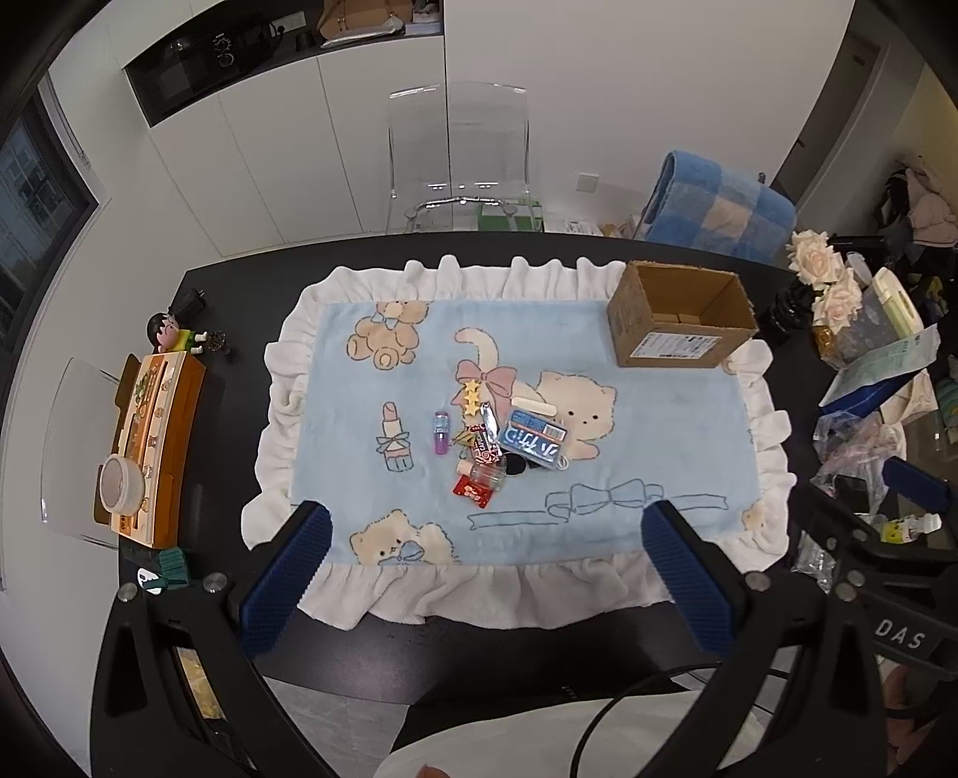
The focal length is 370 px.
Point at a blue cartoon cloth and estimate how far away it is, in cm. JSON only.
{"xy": [658, 431], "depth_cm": 45.7}
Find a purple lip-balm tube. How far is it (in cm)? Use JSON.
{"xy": [441, 432], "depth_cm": 44.7}
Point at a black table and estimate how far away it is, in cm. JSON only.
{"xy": [239, 288], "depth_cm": 55.3}
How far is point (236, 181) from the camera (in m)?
1.009
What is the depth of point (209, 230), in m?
1.201
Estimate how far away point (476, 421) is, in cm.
45.8
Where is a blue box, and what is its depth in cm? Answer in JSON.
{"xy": [533, 441], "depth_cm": 41.3}
